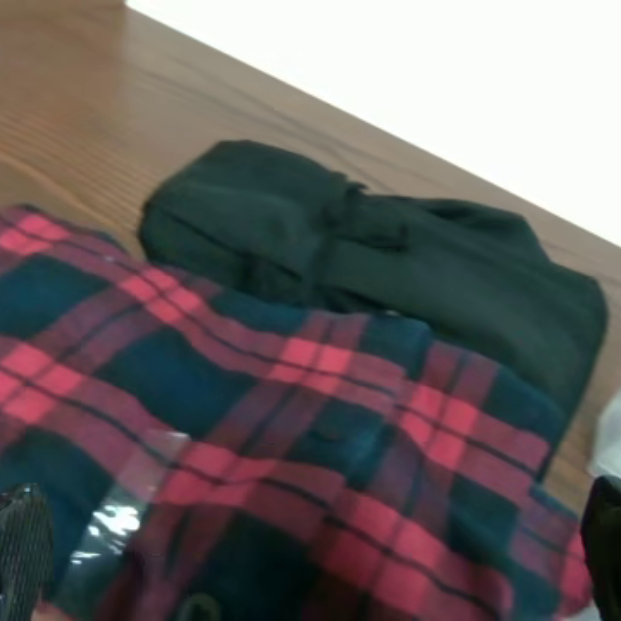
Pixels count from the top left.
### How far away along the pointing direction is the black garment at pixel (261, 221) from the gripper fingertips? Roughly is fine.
0.24 metres

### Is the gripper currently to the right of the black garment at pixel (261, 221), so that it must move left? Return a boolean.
True

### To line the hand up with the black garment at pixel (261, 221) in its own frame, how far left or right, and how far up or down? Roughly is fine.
0.02 metres to the left, 0.02 metres down

